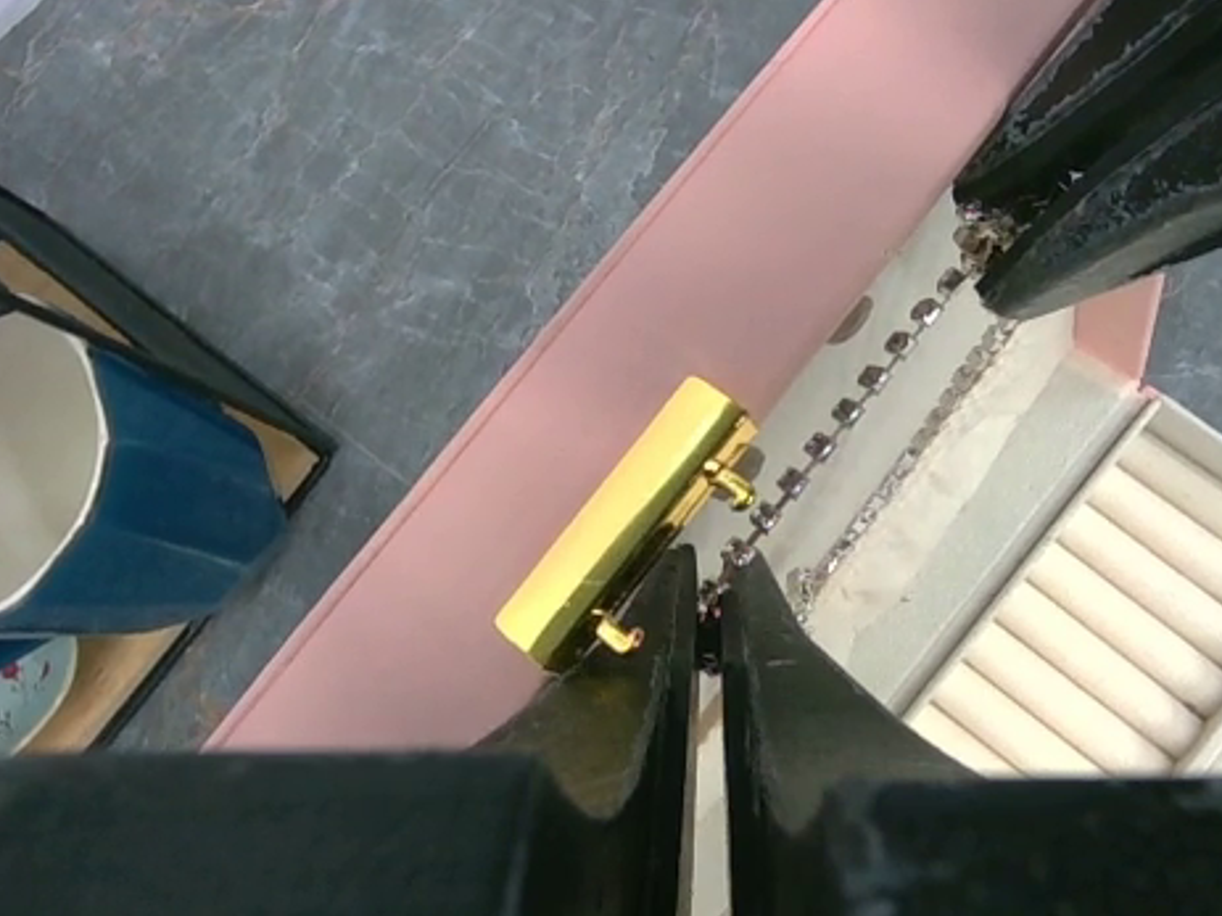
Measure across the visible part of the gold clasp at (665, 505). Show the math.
Physical span ≈ 3.2 cm
Edges: (539, 664), (742, 410)
Span in pixels = sqrt((742 - 539)^2 + (664 - 410)^2) = 325 px
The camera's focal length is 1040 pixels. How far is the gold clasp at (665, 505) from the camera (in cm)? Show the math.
Depth = focal length * physical span / span in pixels = 1040 * 3.2 / 325 = 10.2 cm
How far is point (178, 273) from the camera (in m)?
0.390
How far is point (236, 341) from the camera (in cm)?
38.2
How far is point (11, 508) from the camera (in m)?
0.305
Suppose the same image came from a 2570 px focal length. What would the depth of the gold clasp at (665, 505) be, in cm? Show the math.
Depth = focal length * physical span / span in pixels = 2570 * 3.2 / 325 = 25.3 cm
